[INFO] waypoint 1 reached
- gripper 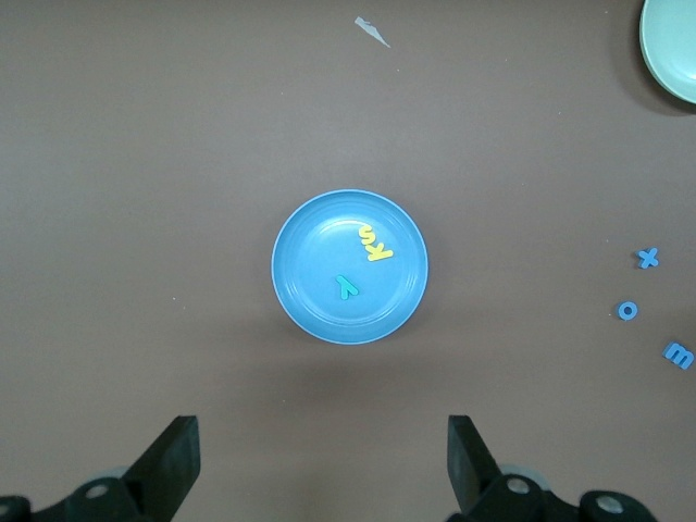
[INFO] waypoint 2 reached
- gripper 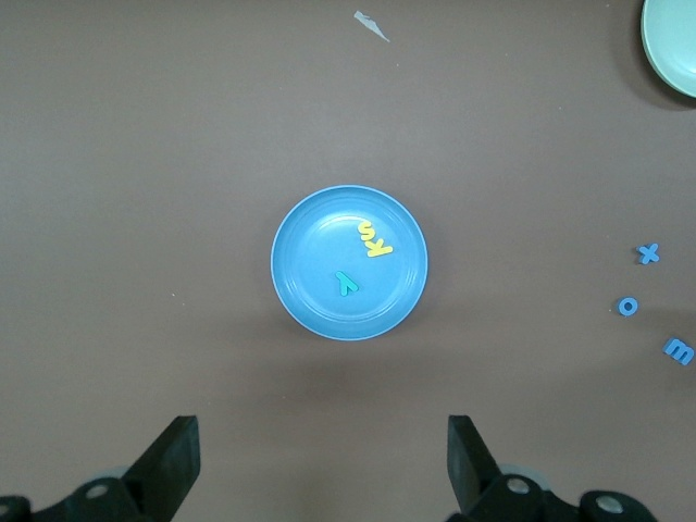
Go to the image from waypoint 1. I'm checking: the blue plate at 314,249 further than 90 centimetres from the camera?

Nope

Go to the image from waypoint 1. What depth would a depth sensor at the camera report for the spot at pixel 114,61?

52.5 centimetres

